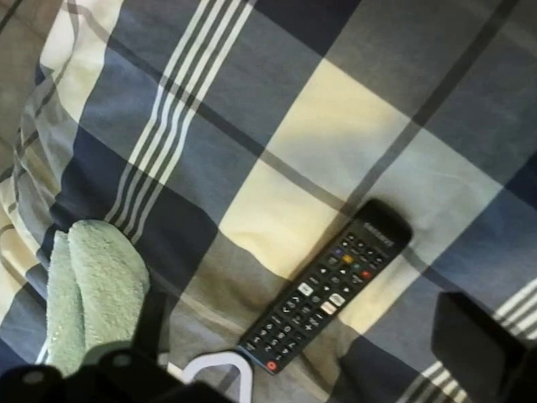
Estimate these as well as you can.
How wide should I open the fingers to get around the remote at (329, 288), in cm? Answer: Approx. 4.3 centimetres.
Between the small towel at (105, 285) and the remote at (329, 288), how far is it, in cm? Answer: Approx. 19.1 centimetres.
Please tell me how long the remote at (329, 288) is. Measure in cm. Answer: Approx. 17.4 centimetres.
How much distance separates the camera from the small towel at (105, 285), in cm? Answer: Approx. 43.5 centimetres.
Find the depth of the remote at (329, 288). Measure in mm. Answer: Approx. 384 millimetres.
